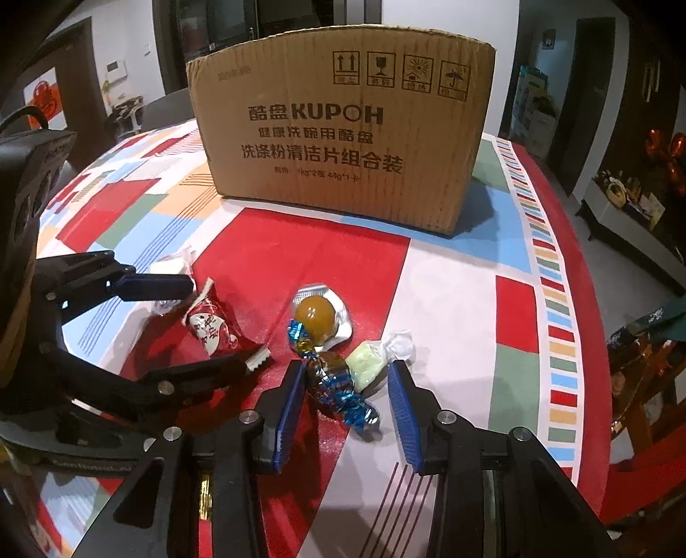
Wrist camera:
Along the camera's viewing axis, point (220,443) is 0.064m out.
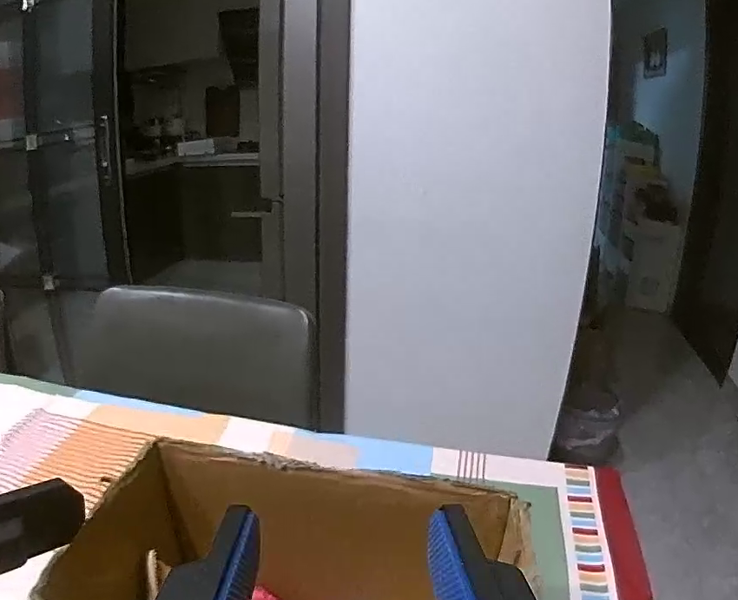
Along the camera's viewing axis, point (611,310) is 3.077m out.
